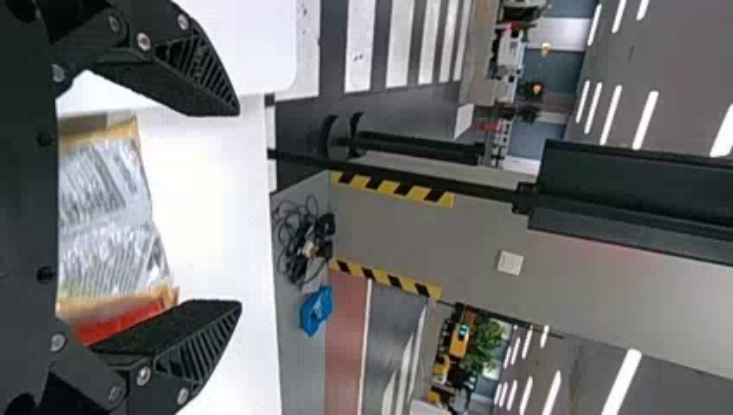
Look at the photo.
Camera distance of the spot at pixel x=109, y=284? 0.32 meters
which is nearer, the spot at pixel x=507, y=111 or the spot at pixel x=372, y=95 the spot at pixel x=372, y=95
The spot at pixel x=593, y=210 — depth? 1.19 meters
What depth would a depth sensor at the camera report for the spot at pixel x=678, y=248? 1.28 meters
Out of the spot at pixel x=505, y=194 and the spot at pixel x=367, y=274, which one is the farther away? the spot at pixel x=367, y=274
